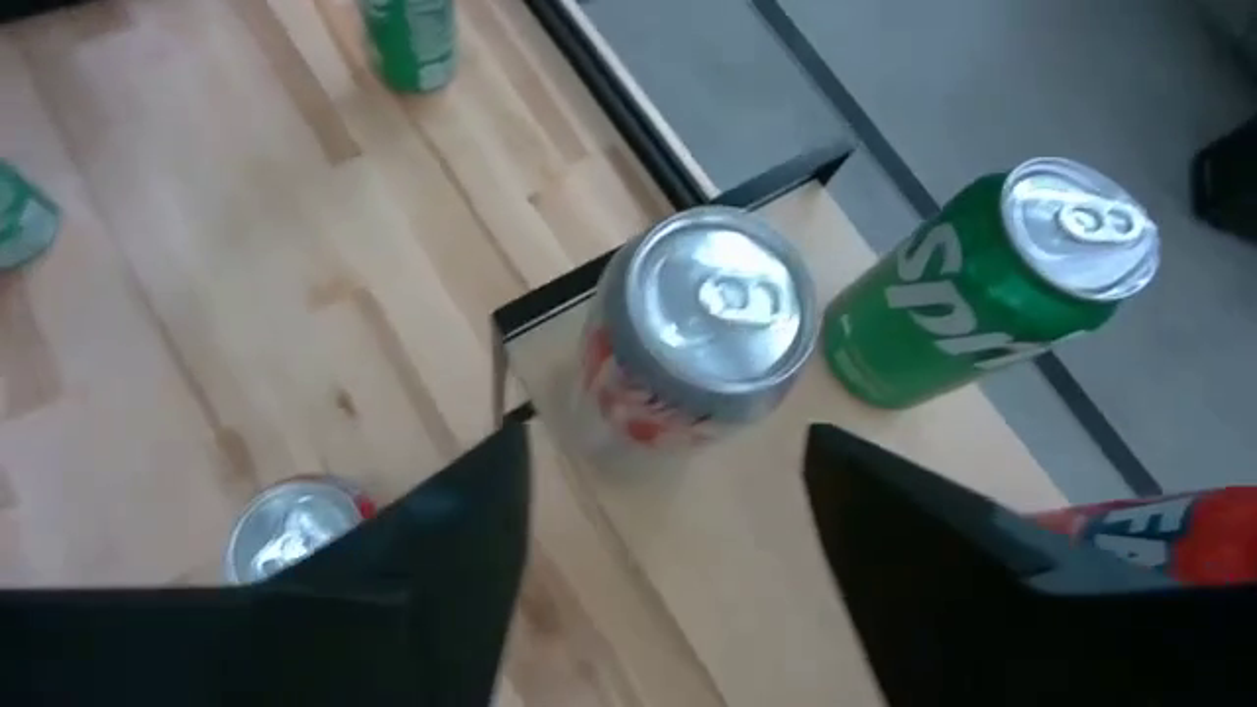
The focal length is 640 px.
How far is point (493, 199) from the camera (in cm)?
47.4
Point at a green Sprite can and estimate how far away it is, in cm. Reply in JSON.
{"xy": [1014, 271], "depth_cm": 20.3}
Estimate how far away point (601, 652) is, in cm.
38.2
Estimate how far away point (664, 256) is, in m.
0.18
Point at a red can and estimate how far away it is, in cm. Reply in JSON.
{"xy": [1185, 533], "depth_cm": 19.8}
